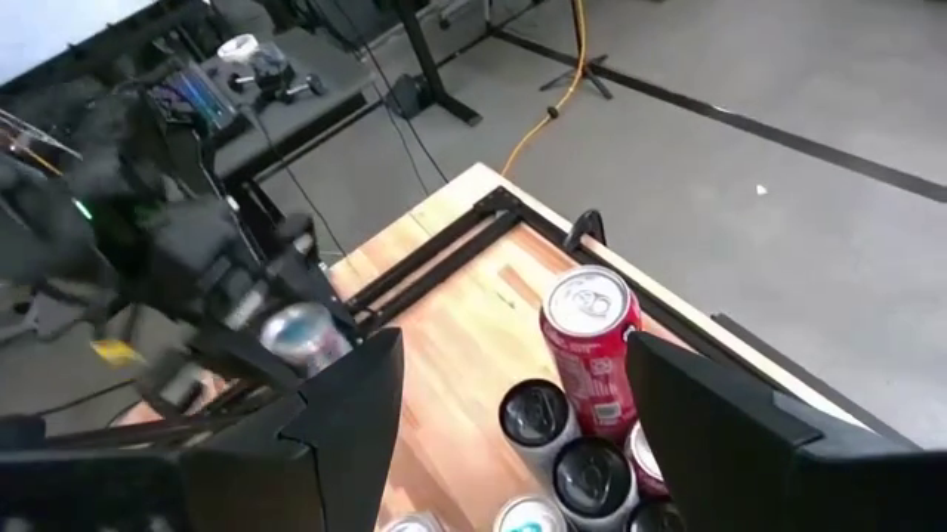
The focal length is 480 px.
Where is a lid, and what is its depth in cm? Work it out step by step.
Position in the image: (534, 405)
Endpoints: (499, 413), (568, 413)
Span in pixels = 568 - 499 = 69 px
Physical span: about 5.3 cm
Depth = focal length * physical span / span in pixels = 480 * 5.3 / 69 = 36.9 cm
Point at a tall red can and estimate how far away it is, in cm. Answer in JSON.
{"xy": [589, 316], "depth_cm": 29.2}
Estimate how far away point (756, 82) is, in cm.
213.9
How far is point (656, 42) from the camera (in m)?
2.567
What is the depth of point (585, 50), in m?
2.676
